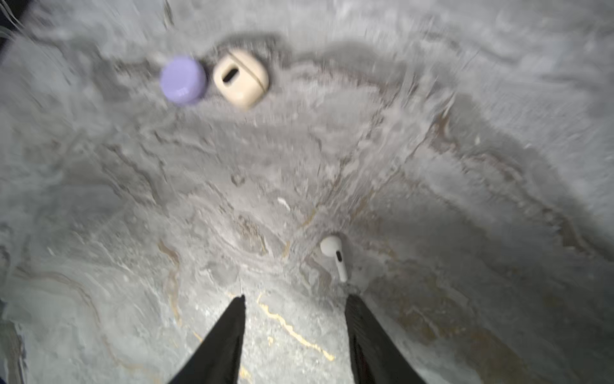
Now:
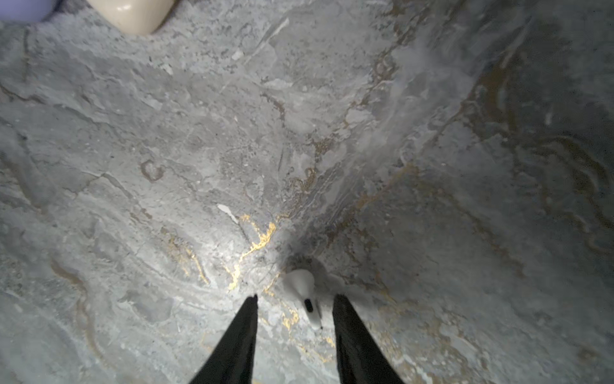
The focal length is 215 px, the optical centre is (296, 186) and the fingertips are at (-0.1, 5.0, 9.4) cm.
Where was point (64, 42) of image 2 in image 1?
[198, 113]
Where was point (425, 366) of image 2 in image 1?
[430, 315]
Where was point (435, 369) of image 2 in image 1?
[438, 318]
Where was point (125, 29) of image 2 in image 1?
[235, 107]
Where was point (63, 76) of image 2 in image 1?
[194, 130]
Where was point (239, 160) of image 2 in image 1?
[293, 171]
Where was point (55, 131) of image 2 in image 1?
[182, 158]
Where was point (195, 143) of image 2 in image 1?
[267, 162]
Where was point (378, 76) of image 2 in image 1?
[374, 123]
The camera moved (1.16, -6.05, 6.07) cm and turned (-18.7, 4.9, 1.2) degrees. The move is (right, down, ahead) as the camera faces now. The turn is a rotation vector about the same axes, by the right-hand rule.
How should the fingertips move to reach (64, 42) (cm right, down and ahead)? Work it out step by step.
Match in image 1: (198, 113)
Lens distortion: small
Without the rotation = (198, 113) rotated by (18.7, -4.9, -1.2) degrees = (150, 18)
Disparity in x = 150 - 64 = 86 px
Pixels from centre = 150 - 296 = -146 px
Depth = (focal length * move right - pixels from centre * move ahead) / disparity = (215 * 1.16 - (-146) * 6.07) / 86 = (249.4 - (-886.22)) / 86 = 1135.62 / 86 = 13.2 cm
Right of the camera ~ -14.3 cm
Down from the camera ~ -8.3 cm
Offset = (right, down, depth) - fingertips = (-14.3, -8.3, 13.2) - (-0.1, 5.0, 9.4) = (-14.2, -13.3, 3.8) cm
Between the fingers? no
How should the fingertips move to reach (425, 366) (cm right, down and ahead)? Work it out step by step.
Match in image 1: (430, 315)
Lens distortion: small
Without the rotation = (430, 315) rotated by (18.7, -4.9, -1.2) degrees = (393, 227)
Disparity in y = 227 - 366 = -139 px
Pixels from centre = 227 - 186 = 41 px
Depth = (focal length * move down - pixels from centre * move ahead) / disparity = (215 * (-6.05) - 41 * 6.07) / (-139) = (-1300.75 - 248.87) / (-139) = -1549.62 / (-139) = 11.1 cm
Right of the camera ~ 6.7 cm
Down from the camera ~ 8.7 cm
Offset = (right, down, depth) - fingertips = (6.7, 8.7, 11.1) - (-0.1, 5.0, 9.4) = (6.8, 3.7, 1.7) cm
Between the fingers? no
